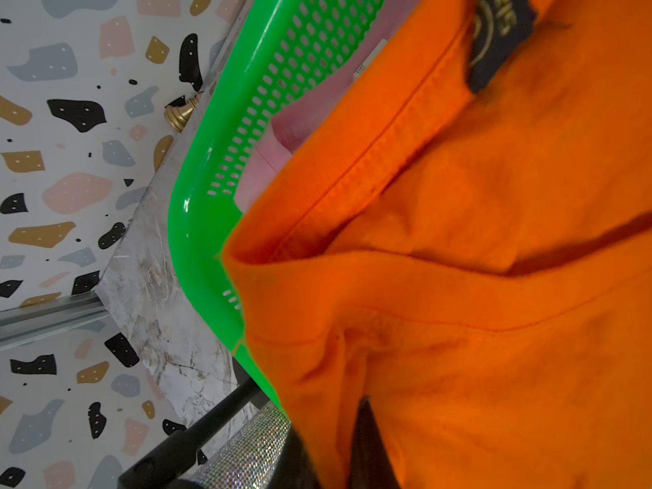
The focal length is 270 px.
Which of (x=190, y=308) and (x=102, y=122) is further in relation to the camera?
(x=190, y=308)

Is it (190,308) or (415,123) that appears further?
(190,308)

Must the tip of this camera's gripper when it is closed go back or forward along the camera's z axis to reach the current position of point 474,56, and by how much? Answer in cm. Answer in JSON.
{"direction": "back", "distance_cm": 2.2}

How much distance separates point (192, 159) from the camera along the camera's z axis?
7.75 inches

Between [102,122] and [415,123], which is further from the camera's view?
[102,122]

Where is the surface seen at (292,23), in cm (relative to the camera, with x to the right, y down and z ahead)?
(-2.0, -12.6, 17.1)

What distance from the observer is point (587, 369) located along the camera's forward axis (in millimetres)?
97

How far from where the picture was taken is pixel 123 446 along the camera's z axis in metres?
0.372

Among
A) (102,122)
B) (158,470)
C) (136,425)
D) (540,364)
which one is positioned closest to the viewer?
(540,364)

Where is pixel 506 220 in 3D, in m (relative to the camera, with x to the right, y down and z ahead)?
(0.057, -0.007, 0.084)

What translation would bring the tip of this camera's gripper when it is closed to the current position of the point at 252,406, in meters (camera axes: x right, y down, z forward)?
(-0.092, 0.130, 0.236)

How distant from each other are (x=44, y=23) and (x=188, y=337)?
30.5 cm

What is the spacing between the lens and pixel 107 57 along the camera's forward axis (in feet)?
0.852

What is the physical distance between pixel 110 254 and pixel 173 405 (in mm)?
230

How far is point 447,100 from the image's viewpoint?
0.253ft

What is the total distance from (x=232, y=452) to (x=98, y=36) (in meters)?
0.328

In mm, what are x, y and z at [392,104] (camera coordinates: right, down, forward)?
(18, -35, 73)

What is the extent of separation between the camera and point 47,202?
0.315 metres

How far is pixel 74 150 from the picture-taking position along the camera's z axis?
0.969 feet

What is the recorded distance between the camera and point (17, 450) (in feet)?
1.038

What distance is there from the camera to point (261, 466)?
0.583 ft

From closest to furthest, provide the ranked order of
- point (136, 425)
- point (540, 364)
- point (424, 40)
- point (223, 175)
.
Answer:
point (424, 40)
point (540, 364)
point (223, 175)
point (136, 425)

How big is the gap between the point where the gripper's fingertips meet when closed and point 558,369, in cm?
8.3

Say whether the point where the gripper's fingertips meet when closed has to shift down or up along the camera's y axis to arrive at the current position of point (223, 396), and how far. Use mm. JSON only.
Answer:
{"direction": "down", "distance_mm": 126}

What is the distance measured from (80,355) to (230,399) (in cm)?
33.4

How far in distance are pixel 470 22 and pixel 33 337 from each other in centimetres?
56.8

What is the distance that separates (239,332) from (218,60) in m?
0.277
